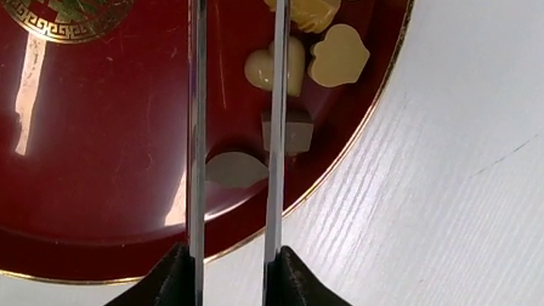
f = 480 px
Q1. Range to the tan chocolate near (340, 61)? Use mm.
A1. Estimated at 205 mm.

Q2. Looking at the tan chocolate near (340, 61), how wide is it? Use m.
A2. I'd say 0.026 m.

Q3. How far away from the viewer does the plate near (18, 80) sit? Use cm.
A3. 22.7 cm, roughly.

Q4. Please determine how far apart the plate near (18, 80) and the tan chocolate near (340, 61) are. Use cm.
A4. Just about 15.1 cm.

